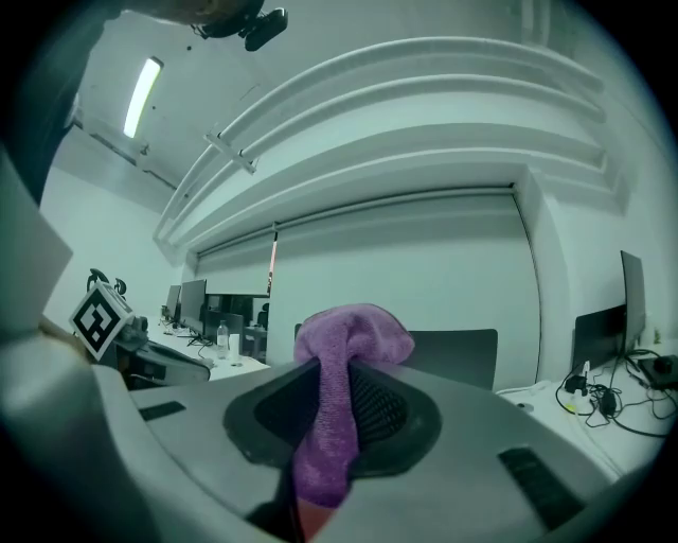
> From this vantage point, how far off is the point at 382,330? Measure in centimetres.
Approx. 11.6 cm.
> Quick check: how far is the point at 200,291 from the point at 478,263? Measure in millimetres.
Approx. 1636 mm.
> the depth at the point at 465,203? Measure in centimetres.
Approx. 73.7 cm.
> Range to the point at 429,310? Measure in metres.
Approx. 0.730 m.
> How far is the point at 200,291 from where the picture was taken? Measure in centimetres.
Approx. 85.9 cm.
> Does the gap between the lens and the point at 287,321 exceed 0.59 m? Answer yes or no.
Yes.
